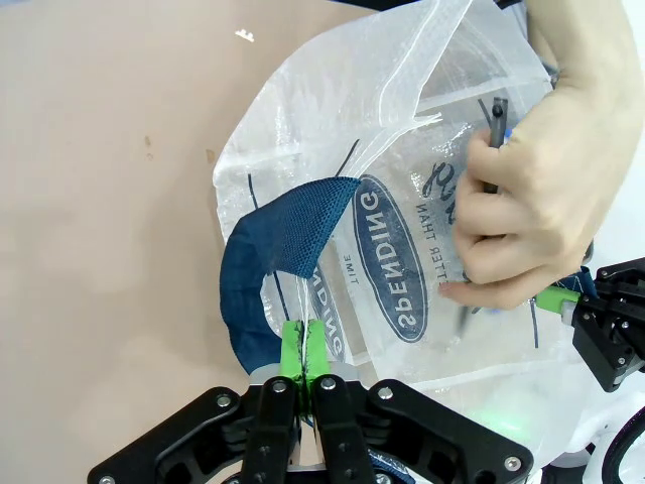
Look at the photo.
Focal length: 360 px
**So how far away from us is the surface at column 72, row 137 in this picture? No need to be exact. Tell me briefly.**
The surface at column 72, row 137 lies at roughly 0.25 meters from the camera.

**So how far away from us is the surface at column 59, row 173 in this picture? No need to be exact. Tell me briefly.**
The surface at column 59, row 173 lies at roughly 0.24 meters from the camera.

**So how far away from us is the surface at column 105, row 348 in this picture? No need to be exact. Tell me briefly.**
The surface at column 105, row 348 lies at roughly 0.27 meters from the camera.

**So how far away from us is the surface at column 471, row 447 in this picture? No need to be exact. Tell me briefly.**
The surface at column 471, row 447 lies at roughly 0.08 meters from the camera.

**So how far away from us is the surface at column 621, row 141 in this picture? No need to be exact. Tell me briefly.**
The surface at column 621, row 141 lies at roughly 0.14 meters from the camera.

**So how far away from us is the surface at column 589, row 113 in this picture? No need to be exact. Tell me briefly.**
The surface at column 589, row 113 lies at roughly 0.13 meters from the camera.

